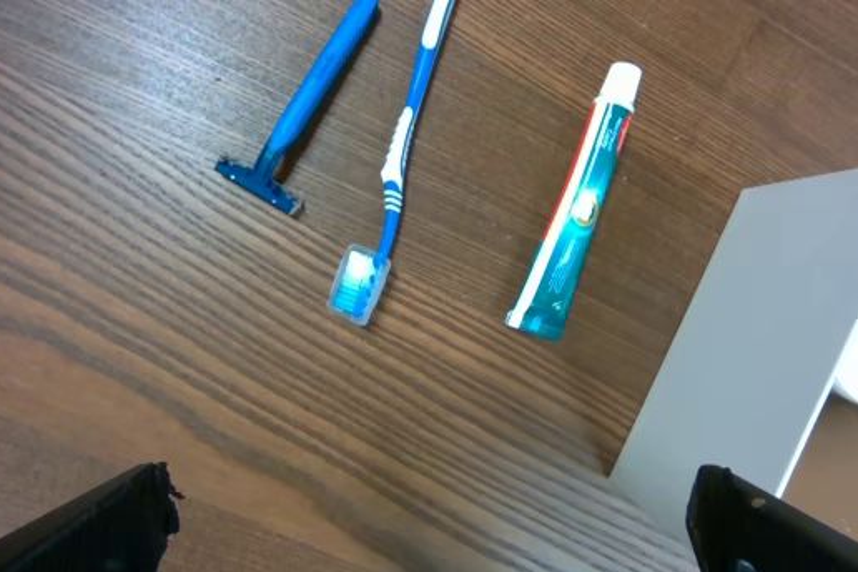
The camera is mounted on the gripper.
planar TCP move to the blue razor at x=253, y=177 ... Left: 8.5 cm, then up: 1.2 cm.
the blue razor at x=253, y=177 distance along gripper axis ... 18.5 cm.
the blue toothbrush at x=363, y=268 along-axis distance ahead of gripper ... 17.2 cm.
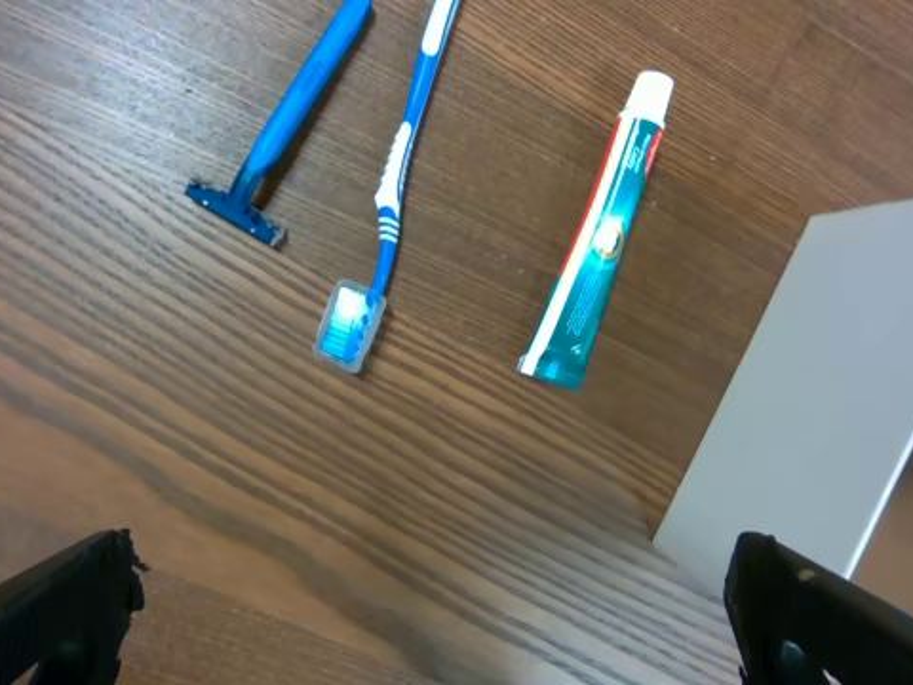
planar TCP move to the blue razor at x=229, y=202 ... Left: 8.5 cm, then up: 1.3 cm.
the blue razor at x=229, y=202 distance along gripper axis ... 18.4 cm.
the blue toothbrush at x=354, y=307 along-axis distance ahead of gripper ... 17.3 cm.
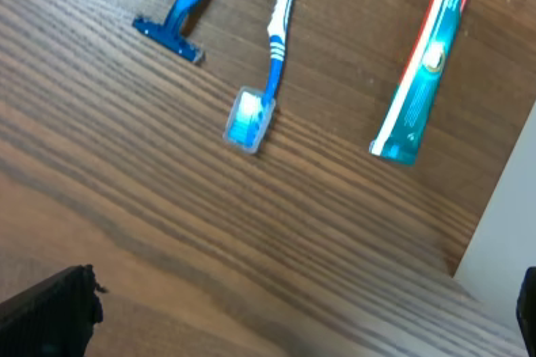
planar TCP move to the blue razor at x=163, y=31 ... Left: 8.5 cm, then up: 1.2 cm.
the blue toothbrush at x=253, y=106 distance along gripper axis ... 17.3 cm.
the blue razor at x=163, y=31 along-axis distance ahead of gripper ... 18.5 cm.
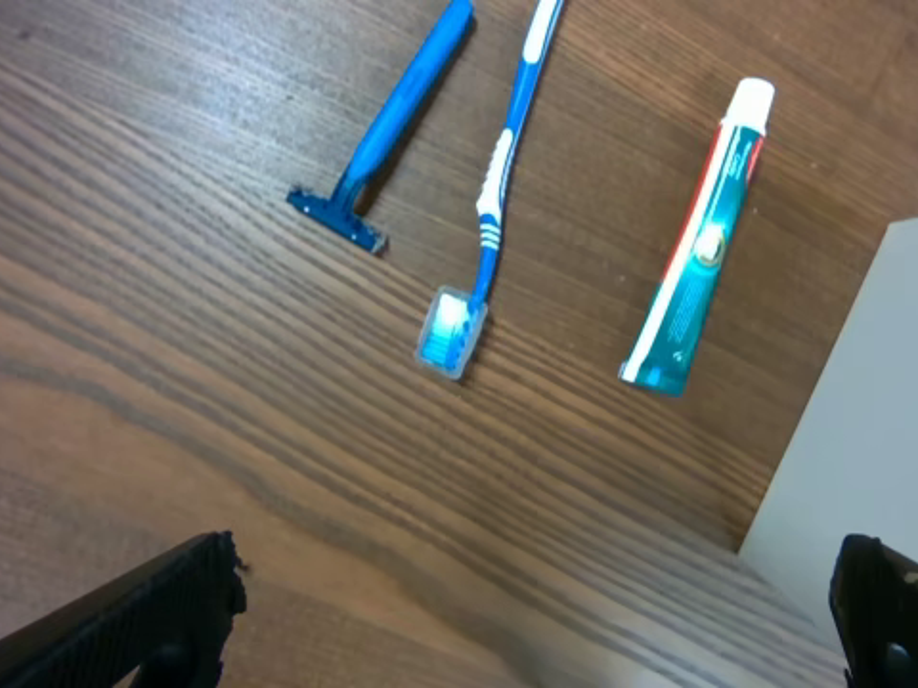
planar TCP move to the blue razor at x=331, y=211 ... Left: 8.6 cm, then up: 0.9 cm.
the blue toothbrush at x=458, y=308 distance along gripper axis ... 17.3 cm.
the blue razor at x=331, y=211 along-axis distance ahead of gripper ... 18.5 cm.
